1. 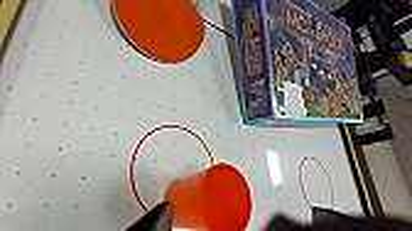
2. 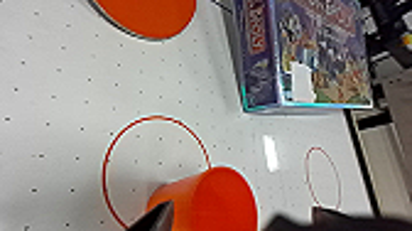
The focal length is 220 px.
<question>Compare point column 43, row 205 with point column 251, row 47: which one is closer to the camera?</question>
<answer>It looks like point column 43, row 205 is nearer.</answer>
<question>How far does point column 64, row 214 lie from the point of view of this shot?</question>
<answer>Depth: 165 millimetres.</answer>
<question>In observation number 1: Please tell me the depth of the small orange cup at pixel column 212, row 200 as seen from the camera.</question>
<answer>That's 255 millimetres.</answer>
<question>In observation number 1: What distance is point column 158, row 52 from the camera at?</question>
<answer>Approximately 306 millimetres.</answer>
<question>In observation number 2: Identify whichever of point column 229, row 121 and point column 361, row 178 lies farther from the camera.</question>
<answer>point column 361, row 178</answer>
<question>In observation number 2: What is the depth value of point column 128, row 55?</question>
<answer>Approximately 236 millimetres.</answer>
